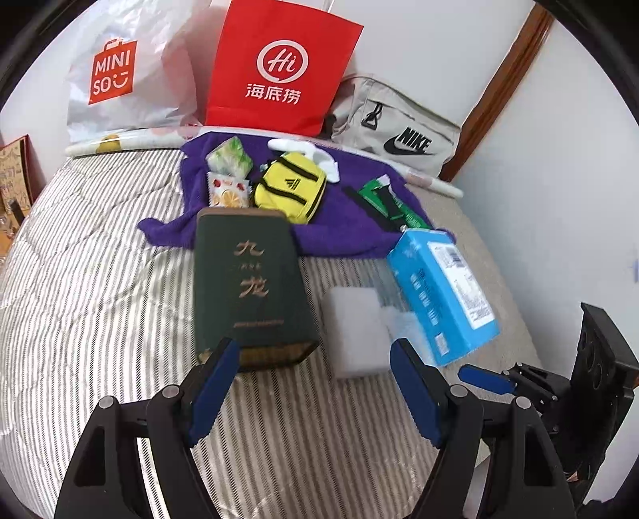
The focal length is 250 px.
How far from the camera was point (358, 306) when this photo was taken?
0.216 metres

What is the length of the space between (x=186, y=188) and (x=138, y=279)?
4.51 inches

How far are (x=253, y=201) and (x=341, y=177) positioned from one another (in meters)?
0.190

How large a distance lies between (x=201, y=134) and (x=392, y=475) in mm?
487

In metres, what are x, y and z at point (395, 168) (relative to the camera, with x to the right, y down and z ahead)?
(0.165, -0.222, 0.452)

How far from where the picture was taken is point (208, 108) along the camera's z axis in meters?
0.331

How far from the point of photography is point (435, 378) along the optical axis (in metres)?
0.078

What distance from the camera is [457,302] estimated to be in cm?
22.5

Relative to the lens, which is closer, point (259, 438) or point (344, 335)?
point (259, 438)

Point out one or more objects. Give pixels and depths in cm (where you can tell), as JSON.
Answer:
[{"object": "striped bed", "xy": [80, 280]}, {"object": "blue box", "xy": [443, 292], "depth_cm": 22.9}, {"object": "white foam block", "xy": [358, 331], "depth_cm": 20.1}, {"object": "dark green box", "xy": [250, 286], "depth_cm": 15.3}]

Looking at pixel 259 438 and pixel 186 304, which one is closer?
pixel 259 438

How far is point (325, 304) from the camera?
0.735 feet

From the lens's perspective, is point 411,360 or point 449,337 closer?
point 411,360

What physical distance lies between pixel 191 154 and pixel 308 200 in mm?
190

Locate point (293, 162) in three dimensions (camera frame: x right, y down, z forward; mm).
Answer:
(-28, -144, 286)

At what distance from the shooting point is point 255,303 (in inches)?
5.82

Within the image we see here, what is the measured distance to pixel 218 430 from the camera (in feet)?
0.477

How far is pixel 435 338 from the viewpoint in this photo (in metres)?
0.240
